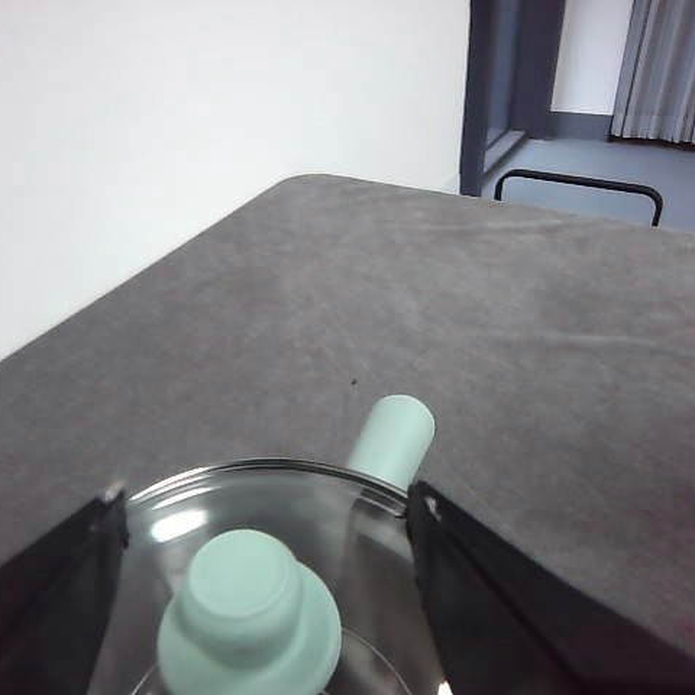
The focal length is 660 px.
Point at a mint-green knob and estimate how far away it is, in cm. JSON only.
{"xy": [251, 621], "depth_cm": 16.1}
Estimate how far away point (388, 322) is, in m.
0.582
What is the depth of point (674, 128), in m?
2.797
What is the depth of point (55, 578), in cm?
9.0
